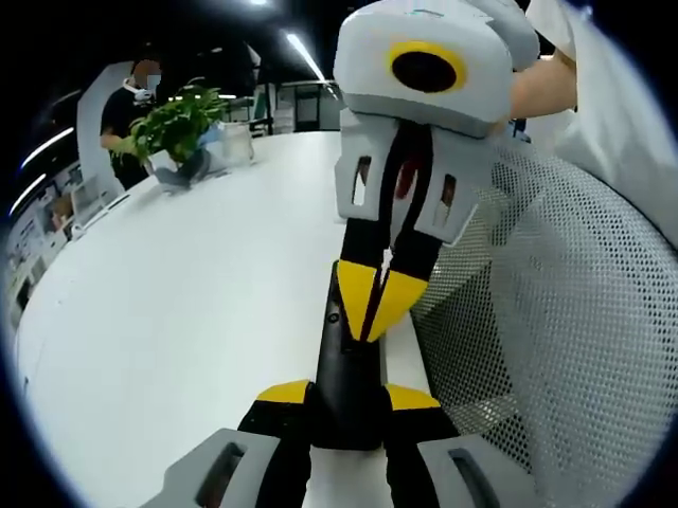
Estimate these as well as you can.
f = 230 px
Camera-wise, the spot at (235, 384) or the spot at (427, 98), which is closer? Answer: The spot at (427, 98)
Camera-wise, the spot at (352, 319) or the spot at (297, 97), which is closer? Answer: The spot at (352, 319)
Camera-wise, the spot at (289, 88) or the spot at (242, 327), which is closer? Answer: The spot at (242, 327)
